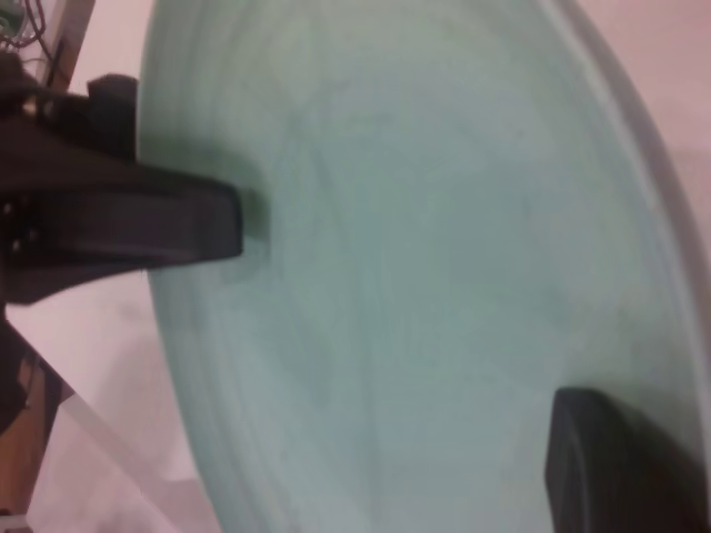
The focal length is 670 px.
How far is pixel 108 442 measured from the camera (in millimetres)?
1249

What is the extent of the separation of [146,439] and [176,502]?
59.9cm

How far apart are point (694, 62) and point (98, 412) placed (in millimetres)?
511

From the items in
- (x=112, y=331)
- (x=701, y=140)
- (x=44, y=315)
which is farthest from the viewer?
(x=44, y=315)

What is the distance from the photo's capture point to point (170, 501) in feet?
3.55

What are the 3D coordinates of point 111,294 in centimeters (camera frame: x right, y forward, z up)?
(-21.2, 60.7, -2.0)

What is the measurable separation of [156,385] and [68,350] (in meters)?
0.16

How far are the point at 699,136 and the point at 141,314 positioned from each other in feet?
1.43

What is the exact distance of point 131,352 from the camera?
1.857 feet

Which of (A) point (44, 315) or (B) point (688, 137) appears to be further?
(A) point (44, 315)

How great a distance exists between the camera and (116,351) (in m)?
0.58

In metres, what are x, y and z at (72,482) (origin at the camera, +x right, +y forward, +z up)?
(-0.526, 1.298, -0.401)

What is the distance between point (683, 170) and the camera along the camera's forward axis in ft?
0.96

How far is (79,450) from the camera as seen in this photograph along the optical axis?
1.30m

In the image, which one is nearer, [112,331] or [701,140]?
[701,140]

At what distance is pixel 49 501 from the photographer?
1348mm

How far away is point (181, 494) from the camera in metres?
1.07

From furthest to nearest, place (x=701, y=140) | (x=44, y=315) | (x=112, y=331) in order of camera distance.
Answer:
(x=44, y=315) → (x=112, y=331) → (x=701, y=140)

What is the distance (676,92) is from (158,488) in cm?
102.4

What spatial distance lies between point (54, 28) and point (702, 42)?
3.773 ft

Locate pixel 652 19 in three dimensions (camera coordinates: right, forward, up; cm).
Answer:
(13.9, 31.2, 11.6)

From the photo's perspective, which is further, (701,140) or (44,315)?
(44,315)

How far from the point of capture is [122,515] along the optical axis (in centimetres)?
116.4
